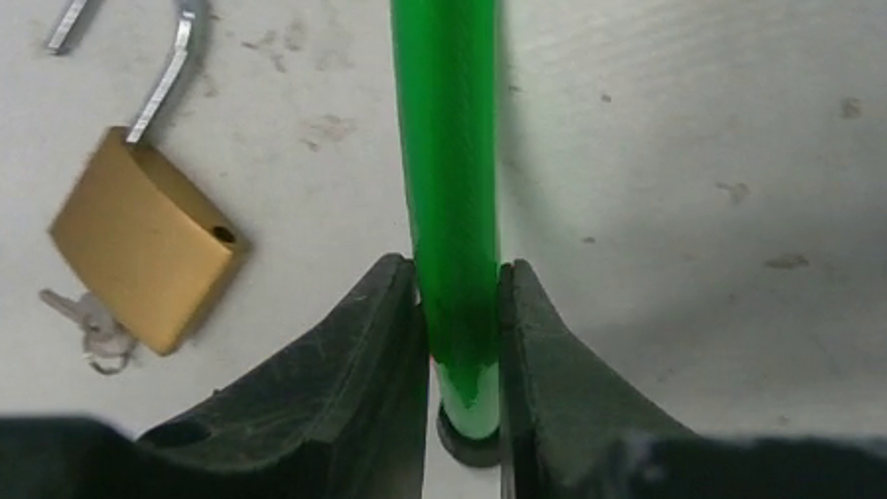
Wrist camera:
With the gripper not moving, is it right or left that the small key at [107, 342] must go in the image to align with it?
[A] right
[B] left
[A]

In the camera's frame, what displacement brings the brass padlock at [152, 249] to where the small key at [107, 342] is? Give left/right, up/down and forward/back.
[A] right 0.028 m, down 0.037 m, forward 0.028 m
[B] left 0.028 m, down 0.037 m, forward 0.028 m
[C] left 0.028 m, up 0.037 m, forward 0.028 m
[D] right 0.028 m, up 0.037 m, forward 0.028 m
[B]

